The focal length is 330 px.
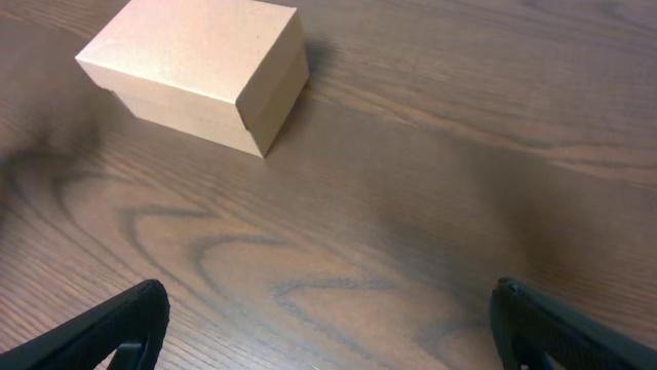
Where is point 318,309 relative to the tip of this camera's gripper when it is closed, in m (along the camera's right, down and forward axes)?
(-0.006, 0.081, 0.210)

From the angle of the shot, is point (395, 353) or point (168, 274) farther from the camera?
point (168, 274)

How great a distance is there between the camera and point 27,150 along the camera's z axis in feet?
1.377

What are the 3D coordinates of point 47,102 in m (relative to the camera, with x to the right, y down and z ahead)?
(-0.382, -0.112, 0.454)

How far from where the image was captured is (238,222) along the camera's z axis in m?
0.350

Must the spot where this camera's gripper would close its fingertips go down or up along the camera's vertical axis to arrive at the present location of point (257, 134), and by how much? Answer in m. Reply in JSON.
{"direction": "up", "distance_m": 0.086}

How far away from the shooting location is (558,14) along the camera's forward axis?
43.8 centimetres

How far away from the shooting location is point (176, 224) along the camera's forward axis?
355 millimetres

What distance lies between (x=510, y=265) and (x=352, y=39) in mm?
338

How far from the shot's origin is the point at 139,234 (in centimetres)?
35.3

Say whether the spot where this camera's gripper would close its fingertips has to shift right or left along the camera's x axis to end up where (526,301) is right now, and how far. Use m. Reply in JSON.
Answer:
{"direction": "right", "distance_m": 0.048}

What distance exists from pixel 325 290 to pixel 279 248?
62 mm

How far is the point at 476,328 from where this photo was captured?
28.5 centimetres

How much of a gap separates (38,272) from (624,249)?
57.7cm

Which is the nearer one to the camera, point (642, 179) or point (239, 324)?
point (239, 324)

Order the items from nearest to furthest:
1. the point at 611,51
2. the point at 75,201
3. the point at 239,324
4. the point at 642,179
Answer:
the point at 239,324, the point at 642,179, the point at 75,201, the point at 611,51

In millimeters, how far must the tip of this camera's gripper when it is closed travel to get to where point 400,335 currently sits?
227

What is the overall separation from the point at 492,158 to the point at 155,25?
0.383 m

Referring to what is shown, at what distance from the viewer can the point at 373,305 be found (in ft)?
0.989

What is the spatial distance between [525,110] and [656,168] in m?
0.134

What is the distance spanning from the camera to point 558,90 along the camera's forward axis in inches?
15.20

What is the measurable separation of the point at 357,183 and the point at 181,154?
212 mm

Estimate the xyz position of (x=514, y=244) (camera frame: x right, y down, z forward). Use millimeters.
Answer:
(179, 57, 314)

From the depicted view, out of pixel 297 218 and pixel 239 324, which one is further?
pixel 297 218

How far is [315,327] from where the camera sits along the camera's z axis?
0.298 m

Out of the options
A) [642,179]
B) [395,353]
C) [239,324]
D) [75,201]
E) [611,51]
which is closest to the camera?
[395,353]

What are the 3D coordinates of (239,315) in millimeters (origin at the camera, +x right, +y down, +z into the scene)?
(-80, 122, 308)
